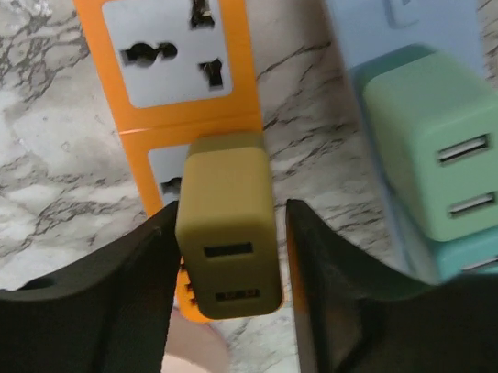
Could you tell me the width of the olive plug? 0.026 m
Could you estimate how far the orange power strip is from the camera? 0.122 m
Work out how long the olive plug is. 0.057 m
